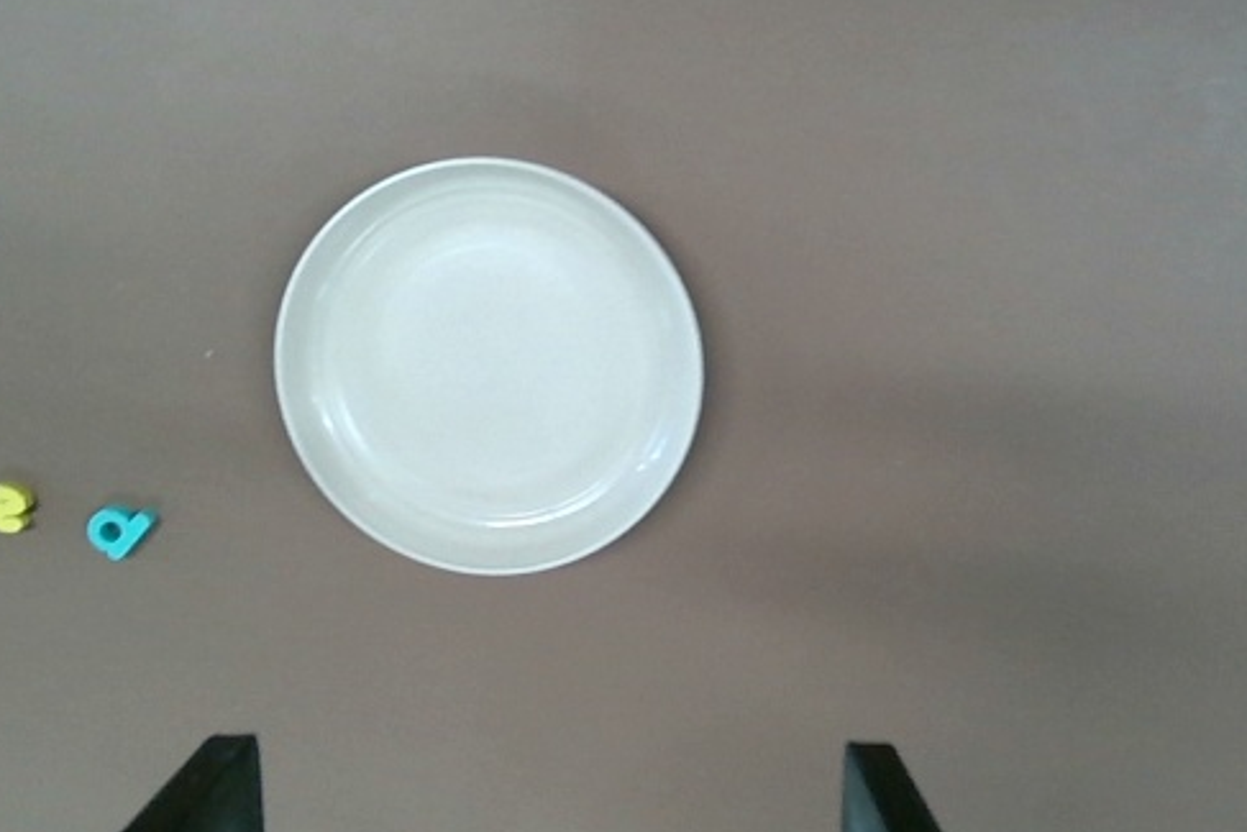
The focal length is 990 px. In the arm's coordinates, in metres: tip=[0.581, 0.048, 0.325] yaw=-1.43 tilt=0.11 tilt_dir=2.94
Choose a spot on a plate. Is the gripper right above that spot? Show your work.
Plate: pixel (492, 362)
Where the gripper would land: (621, 380)
Error right in the picture ≈ -0.061 m
Error up in the picture ≈ 0.009 m
Picture right, in the arm's axes = (cos(yaw), sin(yaw)) = (cos(-1.43), sin(-1.43)) = (0.140, -0.990)
Picture up, in the arm's axes = (-sin(yaw), cos(yaw)) = (0.990, 0.140)
Move = error right * picture right + error up * picture up = -0.061 * (0.140, -0.990) + 0.009 * (0.990, 0.140) = (0.000, 0.062) m
Target = tip + move = (0.581, 0.048) + (0.000, 0.062) = (0.581, 0.110) m
Distance to move = sqrt(0.000^2 + 0.062^2) = 0.062 m
Lined up (within 0.02 m)? 0.062 >= 0.02, so no
